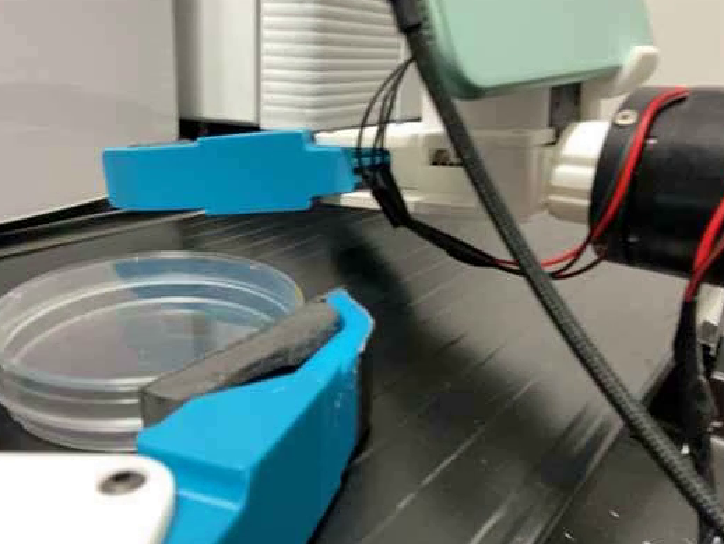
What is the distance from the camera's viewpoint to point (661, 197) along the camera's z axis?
175mm

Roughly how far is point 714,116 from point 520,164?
0.055 m

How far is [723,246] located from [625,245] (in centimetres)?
2.8

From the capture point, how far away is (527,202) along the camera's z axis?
208 millimetres

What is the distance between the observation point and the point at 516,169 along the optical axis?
20.6 cm

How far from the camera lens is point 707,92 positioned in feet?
0.585

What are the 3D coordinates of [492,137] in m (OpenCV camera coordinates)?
(0.042, -0.044, 0.205)

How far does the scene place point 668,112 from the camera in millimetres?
179

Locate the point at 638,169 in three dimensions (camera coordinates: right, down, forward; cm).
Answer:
(7.7, -2.8, 17.9)

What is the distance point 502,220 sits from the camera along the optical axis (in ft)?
0.432

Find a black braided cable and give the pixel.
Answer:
[522,252]

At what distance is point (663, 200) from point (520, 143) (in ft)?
0.152

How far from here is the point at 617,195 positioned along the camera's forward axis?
0.182 m

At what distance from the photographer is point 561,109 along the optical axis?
210 mm
